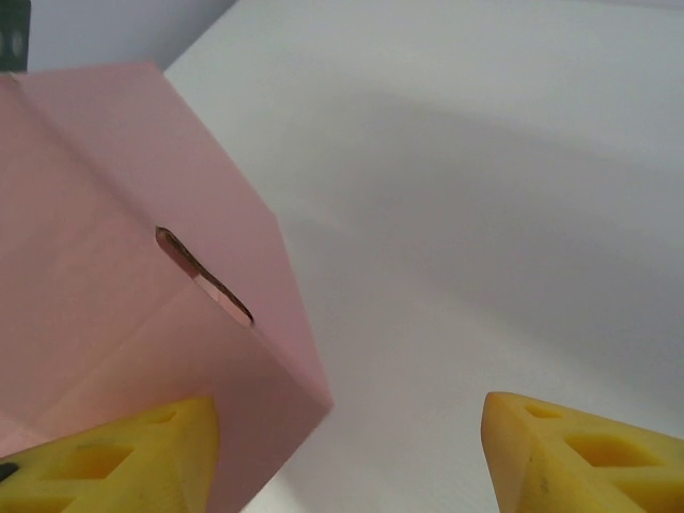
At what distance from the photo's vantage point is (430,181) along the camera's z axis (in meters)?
0.376

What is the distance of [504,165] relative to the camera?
1.180 feet

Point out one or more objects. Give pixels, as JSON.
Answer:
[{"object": "short slit", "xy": [204, 277]}]

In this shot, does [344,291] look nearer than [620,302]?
No

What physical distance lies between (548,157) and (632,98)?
8.9 cm

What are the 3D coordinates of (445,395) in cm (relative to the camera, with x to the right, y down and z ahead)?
(6.8, 9.5, 28.2)

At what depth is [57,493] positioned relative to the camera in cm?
5.9

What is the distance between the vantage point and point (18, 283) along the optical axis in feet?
0.246

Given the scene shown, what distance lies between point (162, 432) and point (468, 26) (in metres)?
0.517

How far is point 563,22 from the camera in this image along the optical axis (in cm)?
42.2

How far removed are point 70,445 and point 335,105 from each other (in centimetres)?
44.9

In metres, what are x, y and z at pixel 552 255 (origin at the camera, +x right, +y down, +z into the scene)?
(0.153, 0.000, 0.307)

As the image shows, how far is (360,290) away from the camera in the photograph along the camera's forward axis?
34.3 cm

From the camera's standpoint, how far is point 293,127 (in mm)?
473

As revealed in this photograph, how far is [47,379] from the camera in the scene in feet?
0.266

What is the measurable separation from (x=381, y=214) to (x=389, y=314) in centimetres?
9.7

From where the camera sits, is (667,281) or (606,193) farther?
(606,193)

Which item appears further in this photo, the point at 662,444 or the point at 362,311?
the point at 362,311
